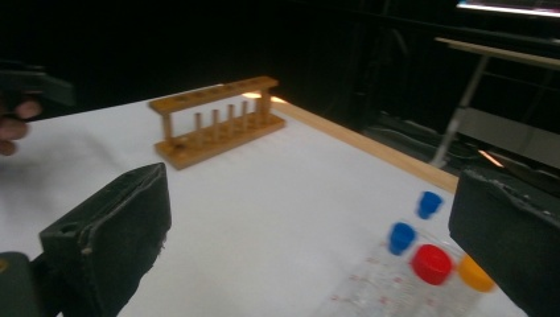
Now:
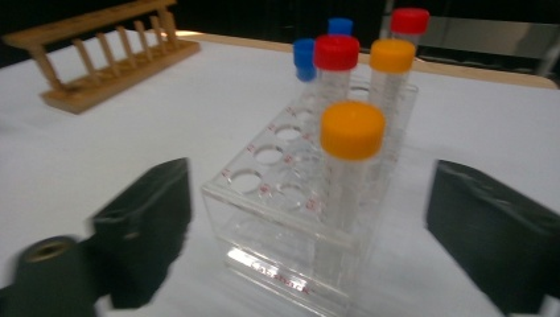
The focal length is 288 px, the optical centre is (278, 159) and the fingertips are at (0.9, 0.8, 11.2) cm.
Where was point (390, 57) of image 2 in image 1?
[478, 279]
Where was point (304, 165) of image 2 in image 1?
out of view
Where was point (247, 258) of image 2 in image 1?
out of view
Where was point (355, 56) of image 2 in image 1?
[447, 273]
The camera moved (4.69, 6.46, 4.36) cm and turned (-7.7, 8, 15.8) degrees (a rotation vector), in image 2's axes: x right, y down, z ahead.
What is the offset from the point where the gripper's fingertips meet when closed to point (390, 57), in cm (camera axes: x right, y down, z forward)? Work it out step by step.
Match in image 1: (478, 279)
Lens distortion: small
Corrected for the turn = (478, 279) rotated by (7.7, -8, -15.8) degrees = (435, 182)
Parallax in y = 182 − 57 = 125 px
Pixels from centre = 182 − 159 = 23 px
Depth = (focal length × move down − pixels from centre × move ahead) / parallax = (288 × 6.46 − 23 × 4.36) / 125 = (1860.48 − 100.28) / 125 = 1760.2 / 125 = 14.1 cm
Right of the camera = (x − centre x) × depth / focal length = (390 − 278) × 14.1 / 288 = 5.5 cm
Down from the camera = (y − centre y) × depth / focal length = (57 − 159) × 14.1 / 288 = -5.0 cm
From the fingertips = (right, down, depth) − fingertips = (5.5, -5.0, 14.1) − (0.9, 0.8, 11.2) = (4.6, -5.8, 2.9) cm
Between the fingers? no
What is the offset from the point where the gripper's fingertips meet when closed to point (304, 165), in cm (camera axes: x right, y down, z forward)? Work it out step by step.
Match in image 1: out of view, so can't triangulate
Depth by eye ≈ 15.7 cm
Right of the camera = (x − centre x) × depth / focal length = (304 − 278) × 15.7 / 288 = 1.4 cm
Down from the camera = (y − centre y) × depth / focal length = (165 − 159) × 15.7 / 288 = 0.3 cm
From the fingertips = (right, down, depth) − fingertips = (1.4, 0.3, 15.7) − (0.9, 0.8, 11.2) = (0.5, -0.5, 4.5) cm
Between the fingers? no
